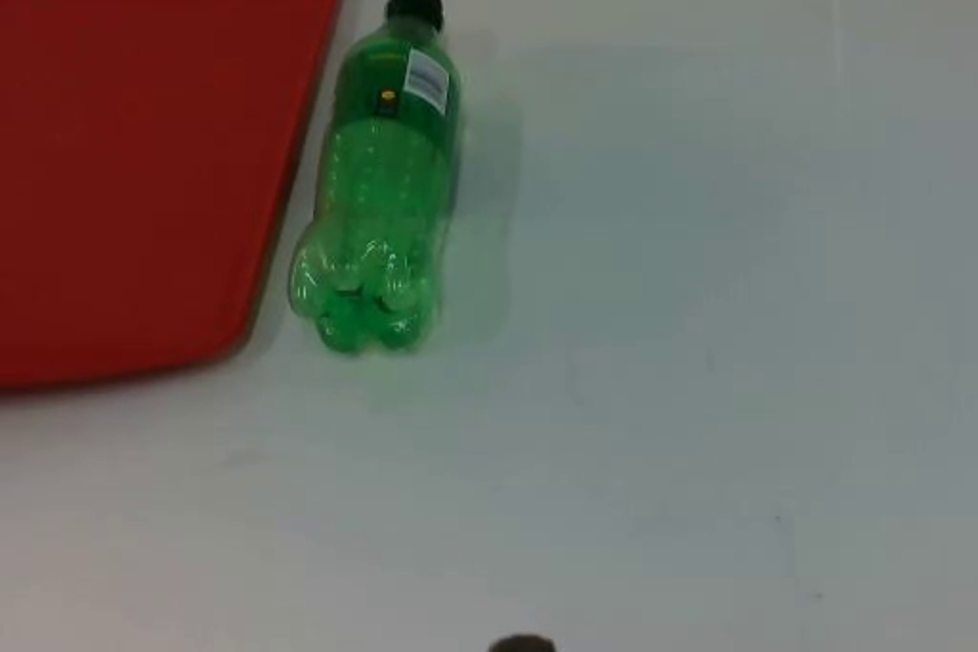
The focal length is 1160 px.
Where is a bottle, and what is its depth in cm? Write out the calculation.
Location: (363, 278)
Endpoints: (321, 159), (451, 176)
Apparent size = sqrt((451 - 321)**2 + (176 - 159)**2) = 131 px
Actual size ~ 5.9 cm
Depth = focal length * actual size / apparent size = 1160 * 5.9 / 131 = 52.2 cm
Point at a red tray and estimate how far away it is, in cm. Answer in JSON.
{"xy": [163, 29], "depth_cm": 67.9}
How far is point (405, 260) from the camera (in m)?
0.496
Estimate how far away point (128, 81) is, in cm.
64.7
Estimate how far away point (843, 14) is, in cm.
67.0
